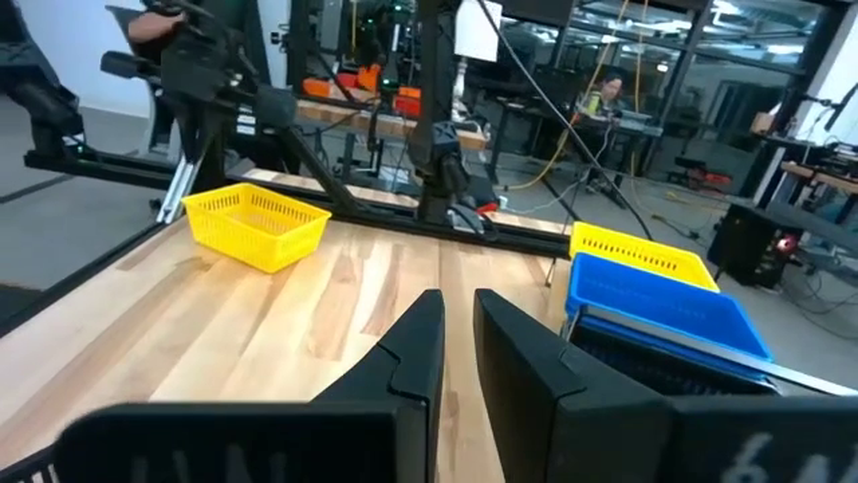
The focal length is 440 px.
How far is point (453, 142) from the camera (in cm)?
64.8
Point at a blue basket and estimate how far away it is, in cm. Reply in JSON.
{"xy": [692, 310], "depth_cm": 40.1}
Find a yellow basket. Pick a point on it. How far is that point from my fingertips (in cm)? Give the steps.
Where the fingertips would meet: at (467, 314), depth ~ 10.9 cm
Yellow basket: at (275, 243), depth ~ 48.9 cm
Ahead = object depth - fingertip depth = 48.9 - 10.9 = 38.0 cm
Right of the fingertips ~ -17.7 cm
Down from the fingertips ~ -1.4 cm
Total distance = sqrt(ahead**2 + right**2 + down**2) = sqrt(38.0**2 + (-17.7)**2 + (-1.4)**2) = 41.9 cm
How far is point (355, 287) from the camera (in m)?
0.524
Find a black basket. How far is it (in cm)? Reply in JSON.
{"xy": [675, 376], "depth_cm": 31.8}
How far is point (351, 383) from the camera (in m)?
0.064
